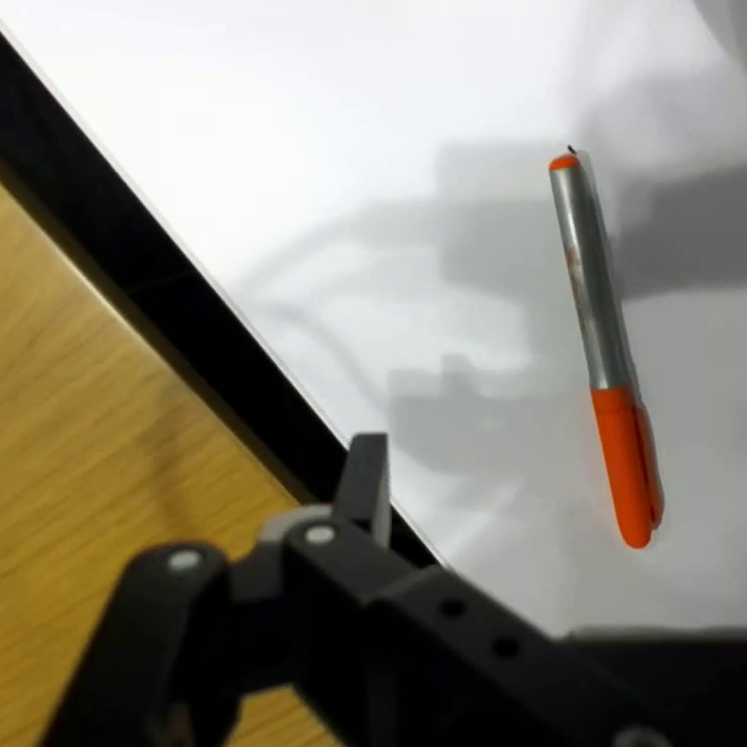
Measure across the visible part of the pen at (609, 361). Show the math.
Physical size ≈ 14.1 cm
Edge pixels: (567, 152), (647, 543)
Apparent size = sqrt((647 - 567)^2 + (543 - 152)^2) = 399 px
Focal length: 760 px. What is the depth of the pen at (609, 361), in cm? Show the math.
Depth = focal length * physical size / apparent size = 760 * 14.1 / 399 = 26.9 cm
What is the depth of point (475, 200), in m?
0.243
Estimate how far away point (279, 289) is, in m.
0.261
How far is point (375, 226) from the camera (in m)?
0.249
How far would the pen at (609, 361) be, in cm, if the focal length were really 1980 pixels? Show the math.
Depth = focal length * physical size / apparent size = 1980 * 14.1 / 399 = 70.0 cm
